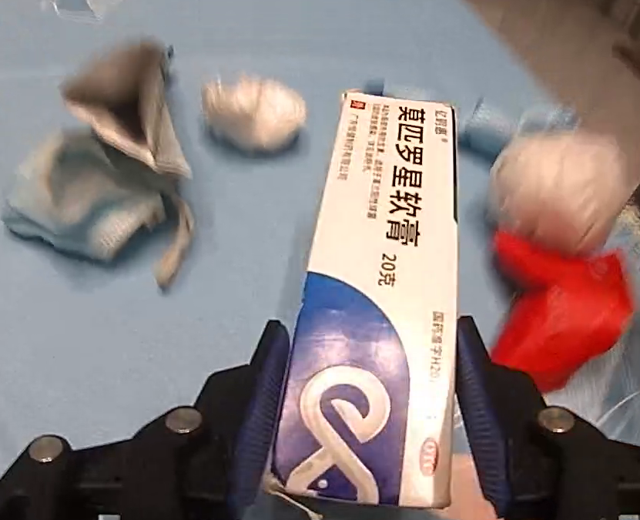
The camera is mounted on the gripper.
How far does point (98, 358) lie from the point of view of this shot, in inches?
6.6 inches
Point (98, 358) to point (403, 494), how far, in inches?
5.0 inches
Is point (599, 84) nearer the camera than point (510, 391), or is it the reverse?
point (510, 391)
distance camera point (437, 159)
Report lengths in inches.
5.4 inches
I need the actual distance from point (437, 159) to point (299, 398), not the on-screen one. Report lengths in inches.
3.2 inches
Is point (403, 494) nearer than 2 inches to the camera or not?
no
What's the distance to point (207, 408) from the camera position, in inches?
3.4 inches
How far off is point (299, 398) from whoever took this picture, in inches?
4.1 inches
